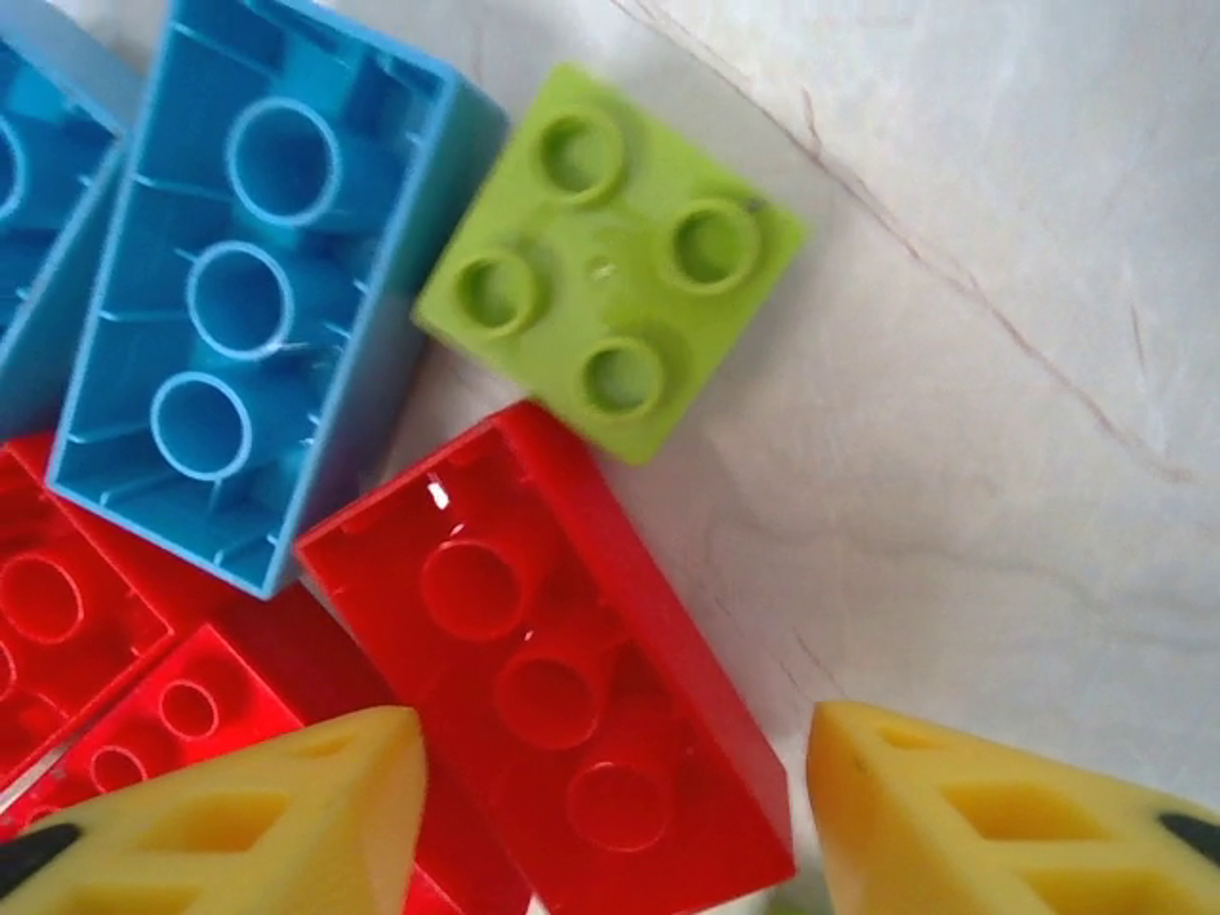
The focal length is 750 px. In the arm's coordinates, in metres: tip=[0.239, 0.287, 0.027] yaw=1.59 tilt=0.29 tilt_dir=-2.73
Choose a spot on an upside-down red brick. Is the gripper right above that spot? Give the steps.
Upside-down red brick: pixel (553, 666)
Going straight down, the gripper lands at: (613, 742)
Offset right in the picture ≈ -0.007 m
Offset up in the picture ≈ 0.011 m
Picture right, in the arm's axes = (cos(yaw), sin(yaw)) = (cos(1.59), sin(1.59)) = (-0.019, 1.000)
Picture up, in the arm's axes = (-sin(yaw), cos(yaw)) = (-1.000, -0.019)
Move = offset right × picture right + offset up × picture up = -0.007 × (-0.019, 1.000) + 0.011 × (-1.000, -0.019) = (-0.011, -0.007) m
New position = tip + move = (0.239, 0.287) + (-0.011, -0.007) = (0.228, 0.280) m
Distance to move = √((-0.011)² + (-0.007)²) = 0.013 m
Lined up (within 0.02 m)? 0.013 < 0.02, so yes
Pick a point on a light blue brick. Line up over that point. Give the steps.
Light blue brick: pixel (260, 315)
Going straight down, the gripper lands at: (613, 742)
Offset right in the picture ≈ -0.041 m
Offset up in the picture ≈ 0.052 m
Picture right, in the arm's axes = (cos(yaw), sin(yaw)) = (cos(1.59), sin(1.59)) = (-0.019, 1.000)
Picture up, in the arm's axes = (-sin(yaw), cos(yaw)) = (-1.000, -0.019)
Move = offset right × picture right + offset up × picture up = -0.041 × (-0.019, 1.000) + 0.052 × (-1.000, -0.019) = (-0.051, -0.042) m
New position = tip + move = (0.239, 0.287) + (-0.051, -0.042) = (0.188, 0.245) m
Distance to move = √((-0.051)² + (-0.042)²) = 0.066 m
Already lined up (within 0.02 m)? 0.066 ≥ 0.02, so no
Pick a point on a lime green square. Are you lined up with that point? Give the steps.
Lime green square: pixel (610, 258)
Going straight down, the gripper lands at: (613, 742)
Offset right in the picture ≈ 0.000 m
Offset up in the picture ≈ 0.058 m
Picture right, in the arm's axes = (cos(yaw), sin(yaw)) = (cos(1.59), sin(1.59)) = (-0.019, 1.000)
Picture up, in the arm's axes = (-sin(yaw), cos(yaw)) = (-1.000, -0.019)
Move = offset right × picture right + offset up × picture up = 0.000 × (-0.019, 1.000) + 0.058 × (-1.000, -0.019) = (-0.058, -0.001) m
New position = tip + move = (0.239, 0.287) + (-0.058, -0.001) = (0.181, 0.286) m
Distance to move = √((-0.058)² + (-0.001)²) = 0.058 m
Lined up (within 0.02 m)? 0.058 ≥ 0.02, so no
